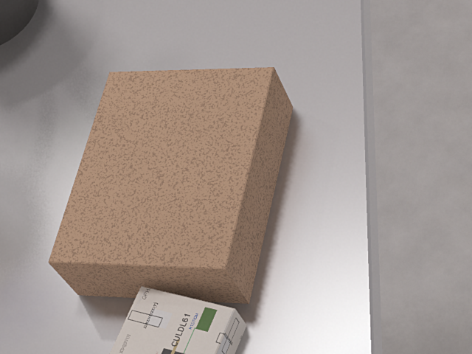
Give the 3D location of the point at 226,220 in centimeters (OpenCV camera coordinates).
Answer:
(-0.7, 3.0, 82.1)

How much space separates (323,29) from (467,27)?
3.624 feet

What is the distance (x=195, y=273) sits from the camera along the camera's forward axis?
2.675 feet

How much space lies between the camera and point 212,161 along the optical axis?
33.59 inches

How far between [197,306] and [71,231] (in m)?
0.11

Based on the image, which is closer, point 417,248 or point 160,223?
point 160,223

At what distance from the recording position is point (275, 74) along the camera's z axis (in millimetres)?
887

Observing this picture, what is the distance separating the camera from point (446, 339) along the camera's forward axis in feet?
5.62

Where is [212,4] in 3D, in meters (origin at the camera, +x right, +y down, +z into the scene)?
(-0.020, -0.147, 1.014)

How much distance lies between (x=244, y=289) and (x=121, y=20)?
0.32 meters

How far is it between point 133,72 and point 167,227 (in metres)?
0.15

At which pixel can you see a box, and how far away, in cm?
(175, 184), 85.2 cm

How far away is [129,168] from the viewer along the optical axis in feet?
2.87

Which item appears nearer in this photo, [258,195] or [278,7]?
[258,195]

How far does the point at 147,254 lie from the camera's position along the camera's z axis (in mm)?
827

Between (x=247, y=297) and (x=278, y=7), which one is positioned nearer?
(x=247, y=297)

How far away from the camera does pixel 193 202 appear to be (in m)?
0.84

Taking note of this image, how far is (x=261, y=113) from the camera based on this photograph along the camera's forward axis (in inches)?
33.95
